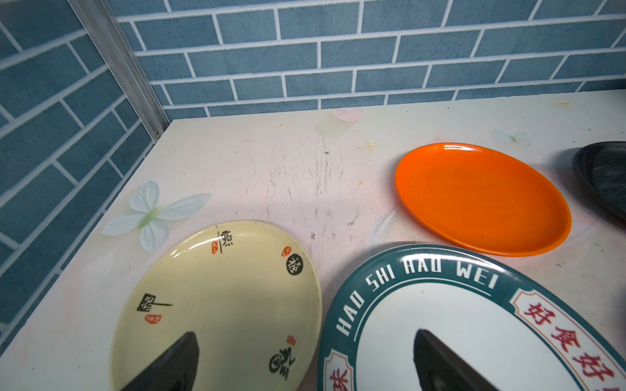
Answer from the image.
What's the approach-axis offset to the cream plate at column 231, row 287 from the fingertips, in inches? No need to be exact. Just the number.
3
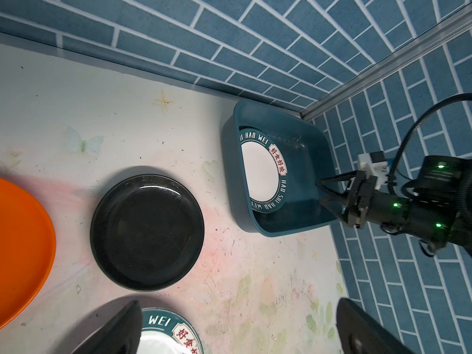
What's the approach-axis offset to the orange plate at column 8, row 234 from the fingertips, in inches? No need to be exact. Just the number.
4
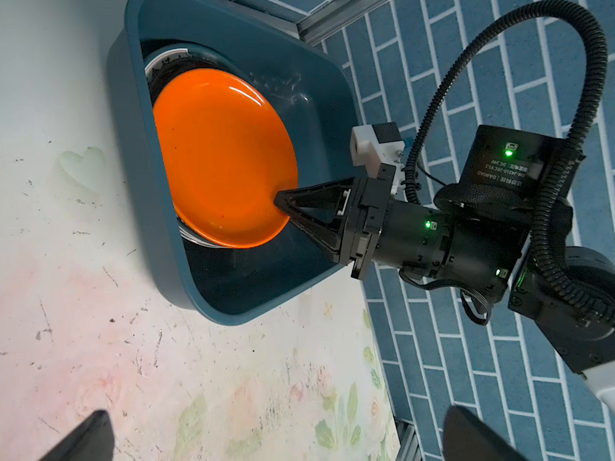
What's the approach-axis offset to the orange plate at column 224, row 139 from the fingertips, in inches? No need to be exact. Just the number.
10
